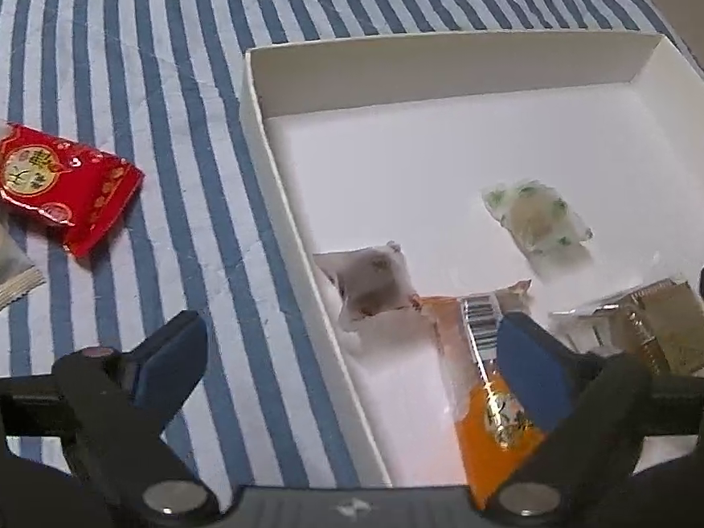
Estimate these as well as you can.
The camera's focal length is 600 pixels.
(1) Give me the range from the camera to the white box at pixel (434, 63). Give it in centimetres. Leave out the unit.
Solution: 35.4
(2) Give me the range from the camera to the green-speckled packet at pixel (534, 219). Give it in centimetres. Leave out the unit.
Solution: 30.7
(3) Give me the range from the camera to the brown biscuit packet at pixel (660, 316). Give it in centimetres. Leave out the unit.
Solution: 26.3
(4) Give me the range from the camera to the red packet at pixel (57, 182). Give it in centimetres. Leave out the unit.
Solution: 26.8
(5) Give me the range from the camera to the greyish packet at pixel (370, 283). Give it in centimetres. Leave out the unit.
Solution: 25.8
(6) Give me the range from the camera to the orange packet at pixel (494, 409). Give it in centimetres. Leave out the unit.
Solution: 23.1
